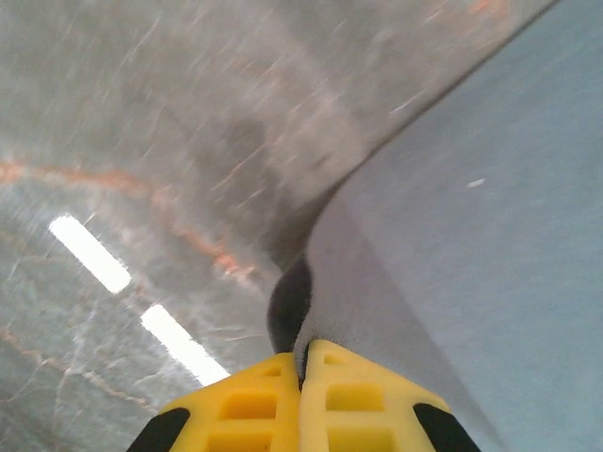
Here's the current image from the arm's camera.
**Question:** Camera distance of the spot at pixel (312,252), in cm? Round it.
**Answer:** Approximately 16 centimetres

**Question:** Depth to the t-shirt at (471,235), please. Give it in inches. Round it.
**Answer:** Approximately 7 inches

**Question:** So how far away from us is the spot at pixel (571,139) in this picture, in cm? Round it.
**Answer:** Approximately 17 centimetres

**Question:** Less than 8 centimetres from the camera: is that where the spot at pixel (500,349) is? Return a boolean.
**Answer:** False

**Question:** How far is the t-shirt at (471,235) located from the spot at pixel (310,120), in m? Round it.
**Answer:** Approximately 0.09 metres

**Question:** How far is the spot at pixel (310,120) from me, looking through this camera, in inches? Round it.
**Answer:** Approximately 6 inches

